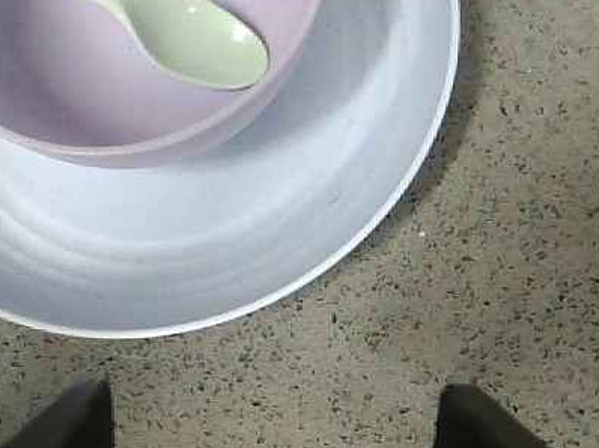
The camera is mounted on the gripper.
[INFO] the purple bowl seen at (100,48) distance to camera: 29 cm
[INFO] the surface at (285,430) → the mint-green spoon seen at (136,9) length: 15 cm
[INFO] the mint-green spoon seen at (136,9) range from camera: 26 cm
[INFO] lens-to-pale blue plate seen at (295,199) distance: 26 cm
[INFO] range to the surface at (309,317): 26 cm
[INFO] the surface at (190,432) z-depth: 25 cm
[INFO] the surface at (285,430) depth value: 25 cm
